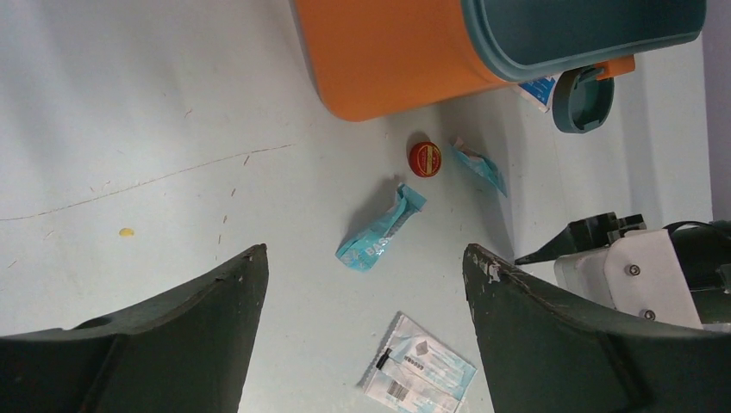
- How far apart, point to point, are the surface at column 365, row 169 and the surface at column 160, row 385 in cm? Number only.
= 19.3
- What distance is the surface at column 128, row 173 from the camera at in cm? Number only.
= 17.9
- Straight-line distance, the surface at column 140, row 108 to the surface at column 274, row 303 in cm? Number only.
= 12.6
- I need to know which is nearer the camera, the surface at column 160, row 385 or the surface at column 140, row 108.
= surface at column 160, row 385
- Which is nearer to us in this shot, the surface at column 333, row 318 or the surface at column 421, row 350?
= surface at column 333, row 318
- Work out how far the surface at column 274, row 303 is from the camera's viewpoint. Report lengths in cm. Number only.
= 22.0
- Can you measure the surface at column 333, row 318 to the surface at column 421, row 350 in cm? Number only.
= 8.2
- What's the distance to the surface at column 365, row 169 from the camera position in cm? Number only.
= 25.2
